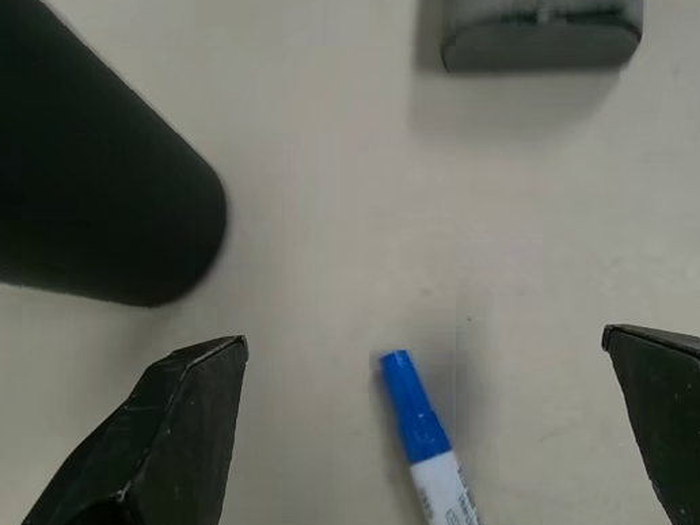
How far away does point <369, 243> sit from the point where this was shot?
173 millimeters.

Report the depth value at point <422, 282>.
166 millimeters.

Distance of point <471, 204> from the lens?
167 millimeters.

